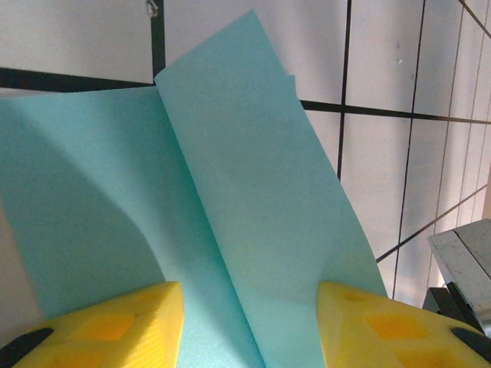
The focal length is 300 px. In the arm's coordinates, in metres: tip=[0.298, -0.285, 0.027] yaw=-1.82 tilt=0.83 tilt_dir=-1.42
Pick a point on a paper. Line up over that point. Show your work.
Paper: pixel (253, 192)
Spot straight below the gripper: (211, 277)
Error right in the image ≈ 0.000 m
Error up in the image ≈ 0.033 m
Image right, in the arm's axes = (cos(yaw), sin(yaw)) = (cos(-1.82), sin(-1.82)) = (-0.247, -0.969)
Image up, in the arm's axes = (-sin(yaw), cos(yaw)) = (0.969, -0.247)
Move = error right * image right + error up * image up = 0.000 * (-0.247, -0.969) + 0.033 * (0.969, -0.247) = (0.032, -0.008) m
New position = tip + move = (0.298, -0.285) + (0.032, -0.008) = (0.330, -0.293) m
Distance to move = sqrt(0.032^2 + (-0.008)^2) = 0.033 m
Already lined up (within 0.02 m)? 0.033 >= 0.02, so no
